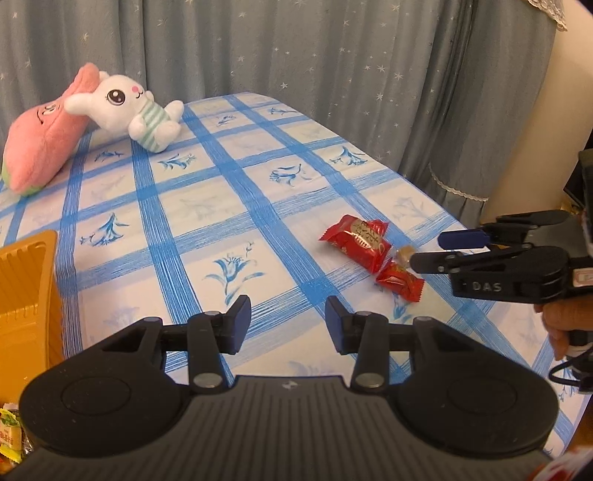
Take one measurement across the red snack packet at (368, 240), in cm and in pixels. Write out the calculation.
Physical size ≈ 5.7 cm
Opposite edges: (339, 222), (387, 252)
Size in pixels = √((387 - 339)² + (252 - 222)²) = 57 px
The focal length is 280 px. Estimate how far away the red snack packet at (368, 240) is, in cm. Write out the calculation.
Distance = focal length × physical size / size in pixels = 280 × 5.7 / 57 = 28.0 cm
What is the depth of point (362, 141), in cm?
108.6
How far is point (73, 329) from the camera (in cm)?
18.7
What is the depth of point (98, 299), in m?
0.213
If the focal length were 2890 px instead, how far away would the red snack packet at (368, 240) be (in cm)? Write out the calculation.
Distance = focal length × physical size / size in pixels = 2890 × 5.7 / 57 = 289.0 cm
